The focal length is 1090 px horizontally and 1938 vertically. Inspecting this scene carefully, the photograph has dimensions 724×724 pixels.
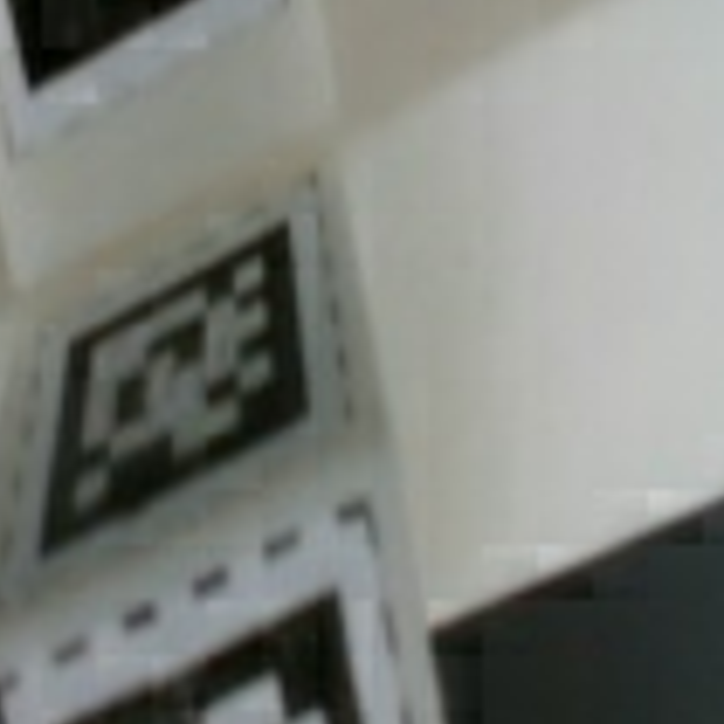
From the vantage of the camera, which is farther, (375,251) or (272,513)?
(375,251)

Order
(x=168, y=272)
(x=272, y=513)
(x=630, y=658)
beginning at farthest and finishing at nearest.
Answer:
(x=630, y=658) > (x=168, y=272) > (x=272, y=513)

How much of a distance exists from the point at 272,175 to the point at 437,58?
0.63 inches

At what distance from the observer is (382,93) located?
0.098m

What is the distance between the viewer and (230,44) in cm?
9.3

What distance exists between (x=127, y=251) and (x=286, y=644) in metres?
0.033

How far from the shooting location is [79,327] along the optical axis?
0.304 ft

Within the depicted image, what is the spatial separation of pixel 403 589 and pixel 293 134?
0.105 ft

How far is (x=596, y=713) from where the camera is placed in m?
0.244

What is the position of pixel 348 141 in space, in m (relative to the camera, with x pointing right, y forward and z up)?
(-0.001, 0.096, 0.011)

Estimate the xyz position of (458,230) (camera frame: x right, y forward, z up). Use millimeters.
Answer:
(9, 99, 7)

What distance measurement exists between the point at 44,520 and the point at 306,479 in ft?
0.066

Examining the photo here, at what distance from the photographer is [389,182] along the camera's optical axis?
9.7 cm

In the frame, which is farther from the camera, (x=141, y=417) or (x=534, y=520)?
(x=534, y=520)

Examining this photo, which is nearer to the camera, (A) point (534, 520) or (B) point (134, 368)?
(B) point (134, 368)

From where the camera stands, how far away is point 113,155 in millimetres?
94

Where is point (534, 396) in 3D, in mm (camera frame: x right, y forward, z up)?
(16, 104, -2)

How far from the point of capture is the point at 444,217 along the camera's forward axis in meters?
0.099

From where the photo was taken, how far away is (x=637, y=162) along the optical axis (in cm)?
10.0

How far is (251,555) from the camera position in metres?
0.071

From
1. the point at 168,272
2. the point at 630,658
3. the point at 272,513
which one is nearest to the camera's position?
the point at 272,513
